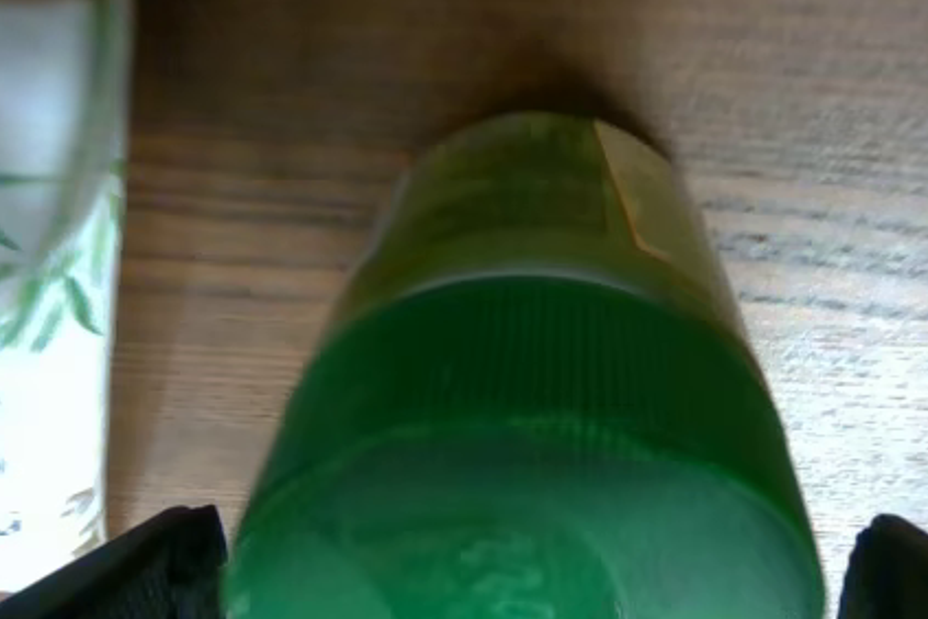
I want to point straight at the green lid at <529, 490>. In my camera view, up or down? Up.
